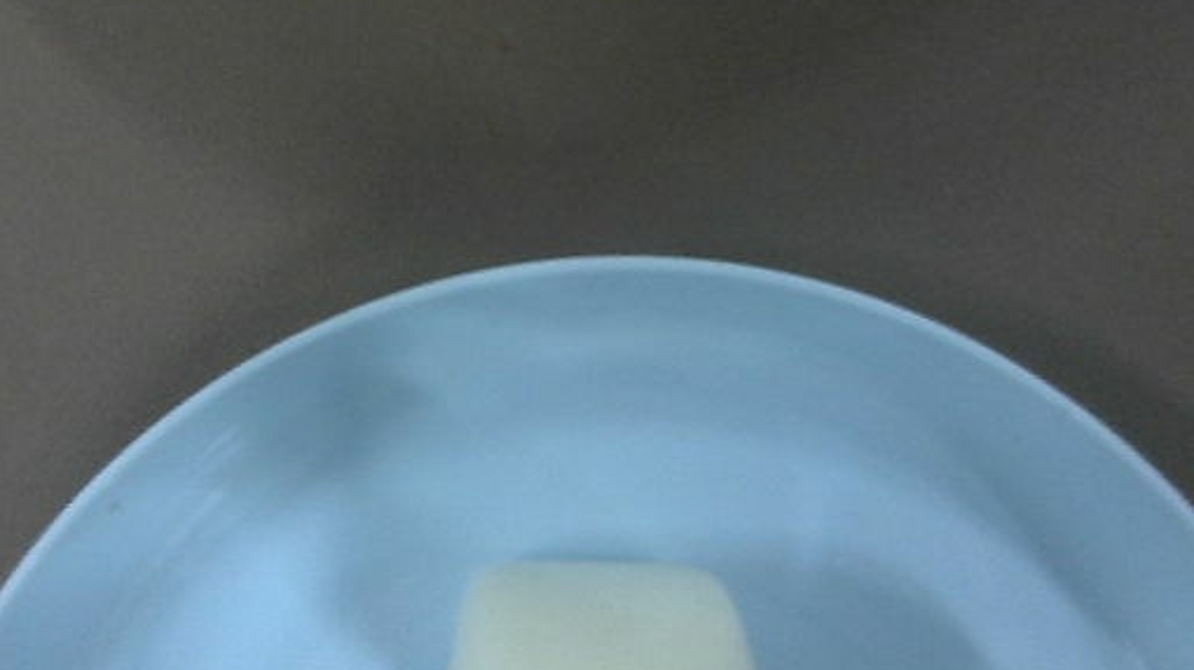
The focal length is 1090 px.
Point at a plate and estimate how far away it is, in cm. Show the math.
Pixel: (961, 572)
Opposite edges: (71, 508), (1185, 508)
Size in the image = 1185 - 71 = 1114 px
Physical size ≈ 13.6 cm
Distance from the camera = focal length · physical size / size in the image = 1090 · 13.6 / 1114 = 13.3 cm
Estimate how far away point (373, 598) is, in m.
0.148
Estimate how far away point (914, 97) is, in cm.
15.6
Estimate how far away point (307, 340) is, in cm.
13.5
